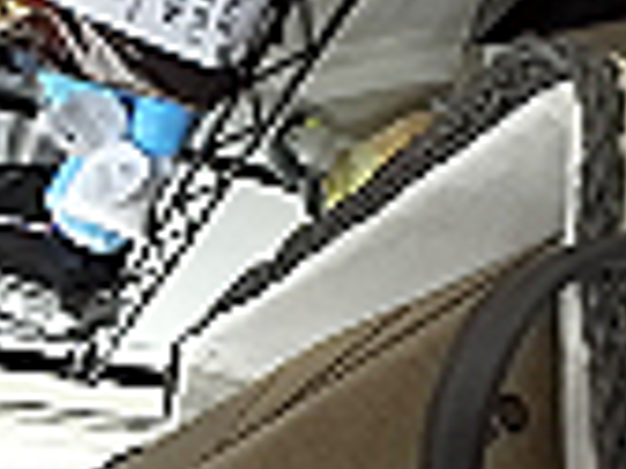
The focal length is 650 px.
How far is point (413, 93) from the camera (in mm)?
896

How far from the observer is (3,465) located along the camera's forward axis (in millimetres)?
2766

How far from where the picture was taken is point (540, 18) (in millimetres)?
426

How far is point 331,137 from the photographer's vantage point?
94.0cm

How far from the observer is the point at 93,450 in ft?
9.544

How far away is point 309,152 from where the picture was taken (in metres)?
0.915

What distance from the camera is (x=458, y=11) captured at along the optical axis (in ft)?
2.549

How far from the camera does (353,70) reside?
2.827ft

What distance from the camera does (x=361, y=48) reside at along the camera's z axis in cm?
82.8
